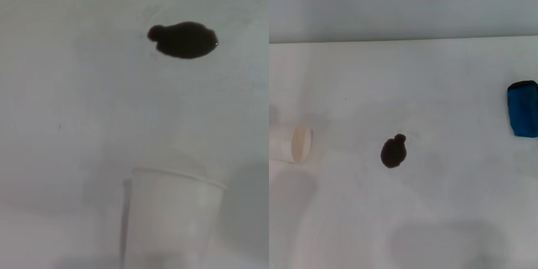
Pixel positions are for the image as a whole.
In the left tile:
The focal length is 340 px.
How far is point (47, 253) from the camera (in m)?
0.339
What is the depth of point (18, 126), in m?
0.398
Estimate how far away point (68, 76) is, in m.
0.405
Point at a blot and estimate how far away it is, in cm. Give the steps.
Position in the image: (183, 40)
Opposite edges: (157, 44), (216, 36)
Size in the image = √((216 − 157)² + (44 − 36)²) = 60 px
Real size ≈ 6.3 cm
Depth = focal length × real size / size in the image = 340 × 6.3 / 60 = 35.7 cm
